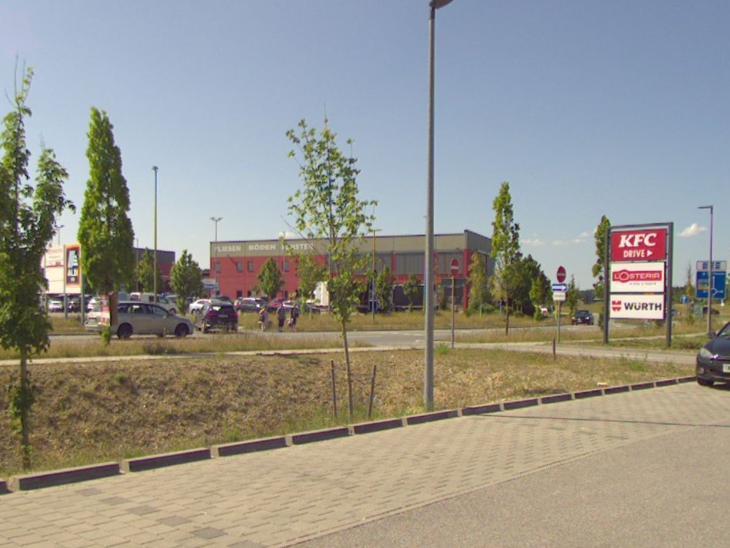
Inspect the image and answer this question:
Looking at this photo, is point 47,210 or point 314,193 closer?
point 47,210

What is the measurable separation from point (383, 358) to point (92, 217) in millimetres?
9093

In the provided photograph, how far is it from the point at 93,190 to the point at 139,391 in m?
7.72

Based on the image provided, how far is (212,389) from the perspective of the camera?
16.7 meters

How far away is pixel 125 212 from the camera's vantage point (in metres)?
21.7

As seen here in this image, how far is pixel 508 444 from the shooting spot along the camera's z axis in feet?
29.1

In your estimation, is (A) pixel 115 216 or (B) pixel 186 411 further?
(A) pixel 115 216

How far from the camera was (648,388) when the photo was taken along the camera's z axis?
1542 cm

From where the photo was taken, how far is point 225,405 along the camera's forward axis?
53.7 ft

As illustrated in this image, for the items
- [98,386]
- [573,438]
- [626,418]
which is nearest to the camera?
[573,438]

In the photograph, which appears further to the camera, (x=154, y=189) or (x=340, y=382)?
(x=154, y=189)

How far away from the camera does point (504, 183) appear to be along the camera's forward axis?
36546 millimetres

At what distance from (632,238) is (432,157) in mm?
20599

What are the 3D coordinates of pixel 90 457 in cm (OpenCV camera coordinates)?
(-497, 318, 1311)

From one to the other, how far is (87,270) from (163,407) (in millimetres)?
7014

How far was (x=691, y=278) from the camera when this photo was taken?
6409cm

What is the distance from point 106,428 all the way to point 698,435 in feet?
32.7

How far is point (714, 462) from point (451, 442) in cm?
263

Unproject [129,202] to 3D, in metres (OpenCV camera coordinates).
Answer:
(-6.86, -2.03, 21.67)

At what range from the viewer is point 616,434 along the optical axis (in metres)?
9.83

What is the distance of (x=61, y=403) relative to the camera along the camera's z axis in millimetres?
14017

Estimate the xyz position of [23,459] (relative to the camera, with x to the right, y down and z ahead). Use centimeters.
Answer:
(-583, 304, 1223)

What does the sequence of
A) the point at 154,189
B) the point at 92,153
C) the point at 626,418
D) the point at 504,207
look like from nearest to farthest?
the point at 626,418 → the point at 92,153 → the point at 504,207 → the point at 154,189
